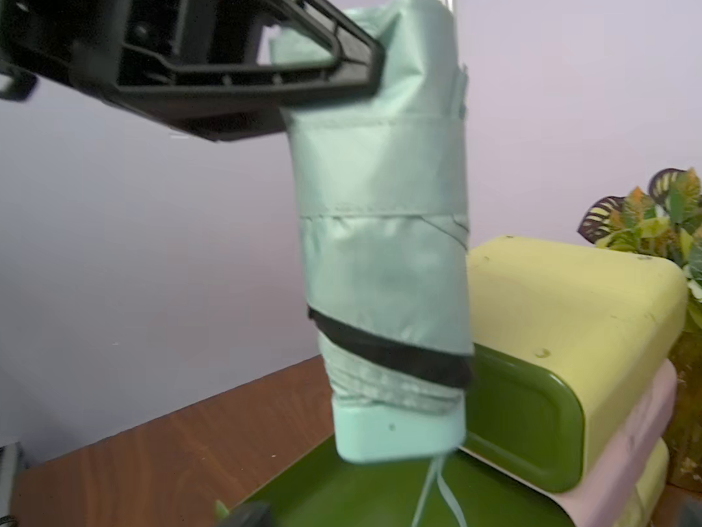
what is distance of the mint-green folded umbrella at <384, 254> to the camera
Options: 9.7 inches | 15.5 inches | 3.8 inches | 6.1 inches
6.1 inches
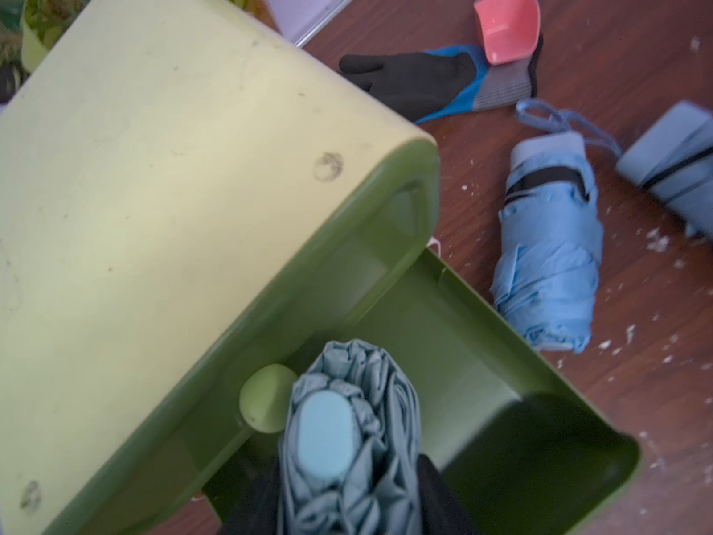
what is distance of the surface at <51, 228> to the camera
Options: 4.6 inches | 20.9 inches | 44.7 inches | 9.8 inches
4.6 inches
